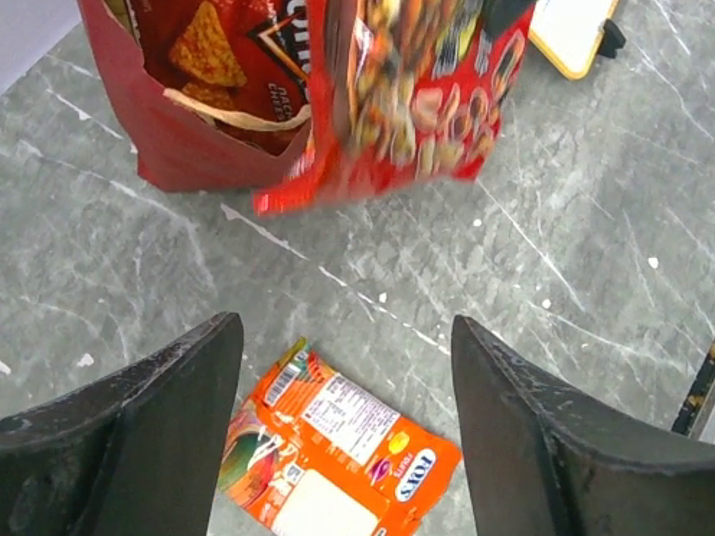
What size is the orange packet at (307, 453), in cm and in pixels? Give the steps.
Actual size ≈ 16.1 cm
Edge pixels: (244, 404), (412, 533)
Size in the image = √((412 − 244)² + (533 − 404)²) = 212 px
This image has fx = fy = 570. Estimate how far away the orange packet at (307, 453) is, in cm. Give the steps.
Depth = focal length × actual size / size in the image = 570 × 16.1 / 212 = 43.3 cm
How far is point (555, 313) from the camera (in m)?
0.487
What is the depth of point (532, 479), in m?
0.071
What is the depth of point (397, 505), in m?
0.410
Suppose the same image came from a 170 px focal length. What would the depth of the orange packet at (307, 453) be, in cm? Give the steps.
Depth = focal length × actual size / size in the image = 170 × 16.1 / 212 = 12.9 cm
